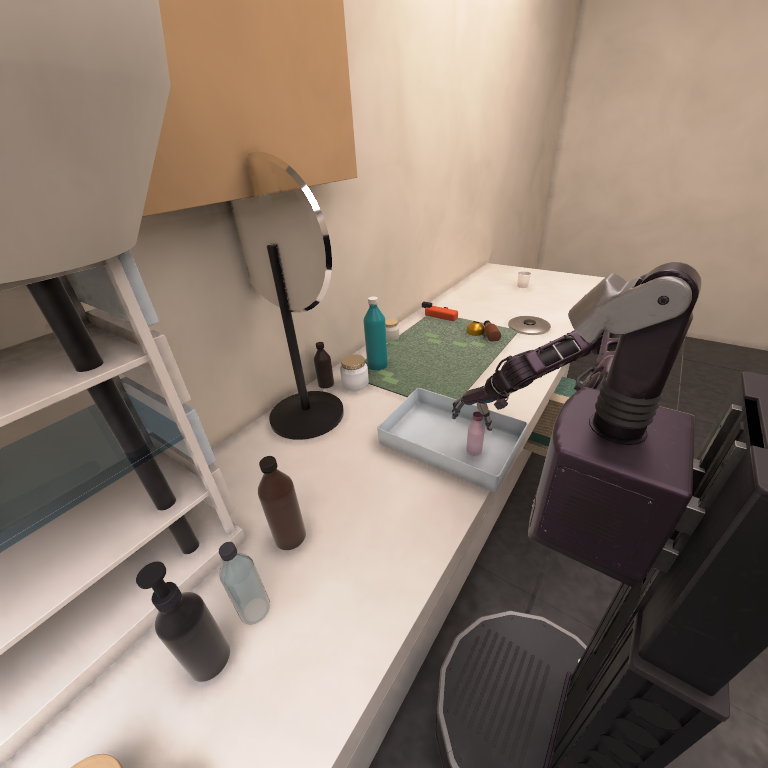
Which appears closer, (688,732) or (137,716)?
(688,732)

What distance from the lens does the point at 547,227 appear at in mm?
3408

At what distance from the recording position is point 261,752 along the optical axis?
1.848ft

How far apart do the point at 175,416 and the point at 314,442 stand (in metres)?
0.517

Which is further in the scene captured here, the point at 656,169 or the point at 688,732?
the point at 656,169

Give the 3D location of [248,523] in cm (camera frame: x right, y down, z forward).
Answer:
(-32.3, 33.3, 90.3)

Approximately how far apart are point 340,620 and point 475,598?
3.273 ft

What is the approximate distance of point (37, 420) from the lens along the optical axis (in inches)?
29.96

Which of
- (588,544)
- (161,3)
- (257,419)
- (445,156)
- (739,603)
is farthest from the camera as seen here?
(445,156)

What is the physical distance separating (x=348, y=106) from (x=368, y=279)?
58.6 centimetres

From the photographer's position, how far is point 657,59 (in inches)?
100.21

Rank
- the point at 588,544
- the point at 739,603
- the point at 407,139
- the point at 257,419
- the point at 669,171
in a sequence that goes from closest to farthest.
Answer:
1. the point at 739,603
2. the point at 588,544
3. the point at 257,419
4. the point at 407,139
5. the point at 669,171

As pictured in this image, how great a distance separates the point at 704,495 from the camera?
44.6cm

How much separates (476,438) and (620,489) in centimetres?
55.4

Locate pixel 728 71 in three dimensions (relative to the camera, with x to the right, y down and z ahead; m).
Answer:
(2.181, -1.979, 2.398)

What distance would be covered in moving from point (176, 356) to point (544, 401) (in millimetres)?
1134

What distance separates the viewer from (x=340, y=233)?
4.334 feet

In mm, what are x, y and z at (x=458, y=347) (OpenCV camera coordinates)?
(308, -151, 1565)

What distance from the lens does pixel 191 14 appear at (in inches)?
27.48

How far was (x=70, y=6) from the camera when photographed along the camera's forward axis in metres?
0.298

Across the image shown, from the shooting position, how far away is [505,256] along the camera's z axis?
9.235ft

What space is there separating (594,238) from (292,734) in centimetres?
374.7

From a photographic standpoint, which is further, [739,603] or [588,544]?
[588,544]
